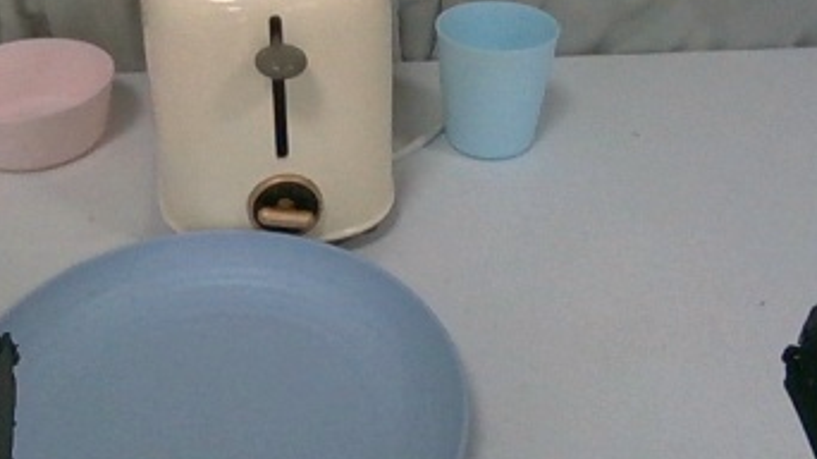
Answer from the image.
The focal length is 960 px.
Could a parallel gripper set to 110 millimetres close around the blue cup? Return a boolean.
True
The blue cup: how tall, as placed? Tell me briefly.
Its top is 84 millimetres up.
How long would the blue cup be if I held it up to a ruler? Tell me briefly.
It's about 106 millimetres long.
